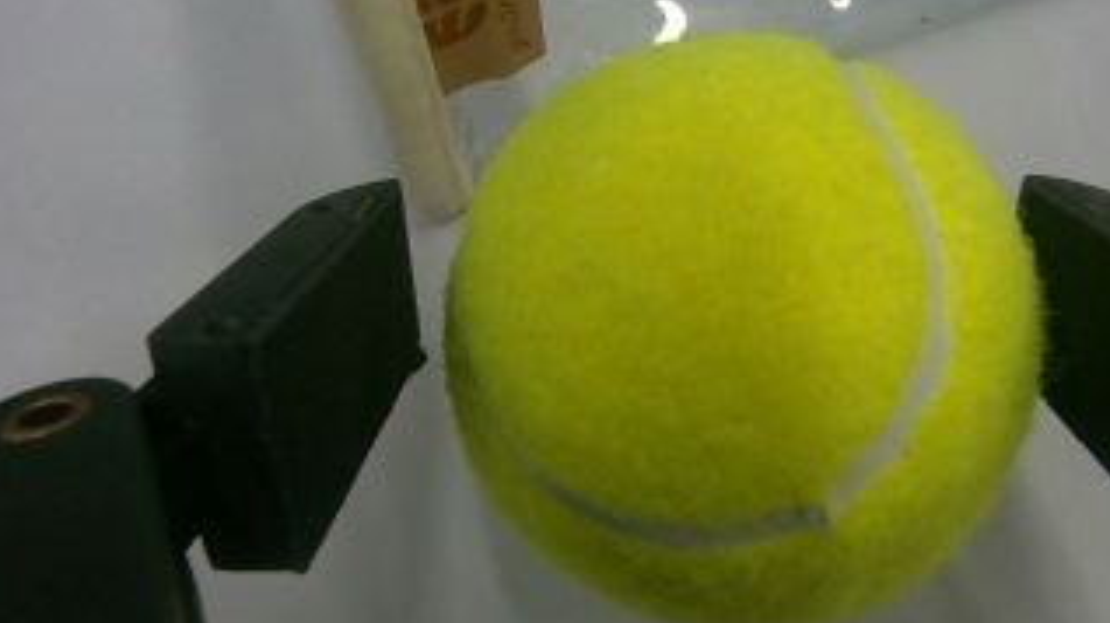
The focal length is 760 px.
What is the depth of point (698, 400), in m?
0.067
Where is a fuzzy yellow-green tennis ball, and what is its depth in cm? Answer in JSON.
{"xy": [744, 341], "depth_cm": 6.7}
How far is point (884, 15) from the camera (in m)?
0.143
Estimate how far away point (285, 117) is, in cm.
14.6
